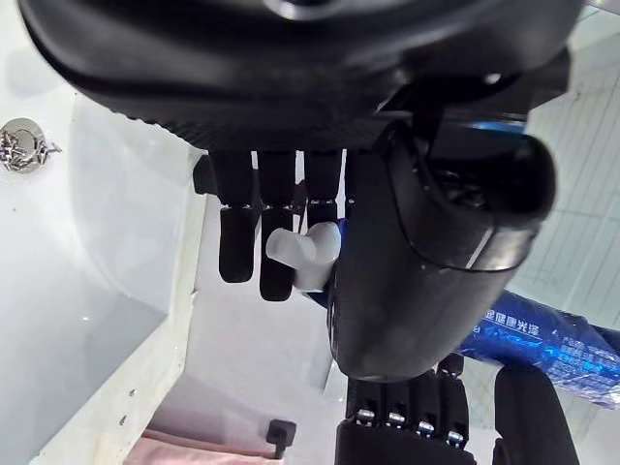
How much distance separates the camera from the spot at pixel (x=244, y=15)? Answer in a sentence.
The distance from the camera to the spot at pixel (x=244, y=15) comes out to 4.0 centimeters.
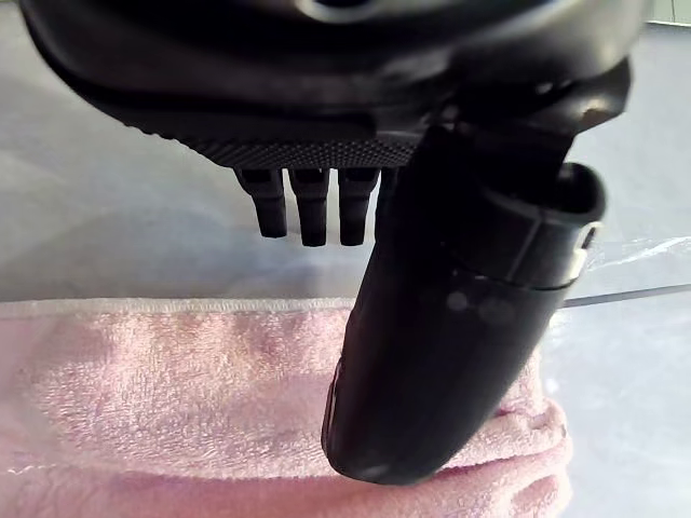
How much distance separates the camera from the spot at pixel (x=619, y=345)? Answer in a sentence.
The distance from the camera to the spot at pixel (x=619, y=345) comes out to 26.2 centimeters.
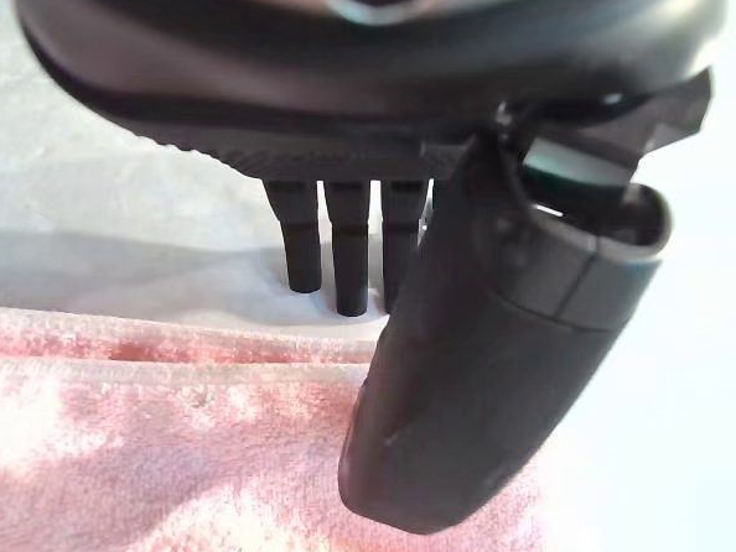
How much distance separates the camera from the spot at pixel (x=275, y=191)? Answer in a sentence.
The distance from the camera to the spot at pixel (x=275, y=191) comes out to 11.4 centimeters.
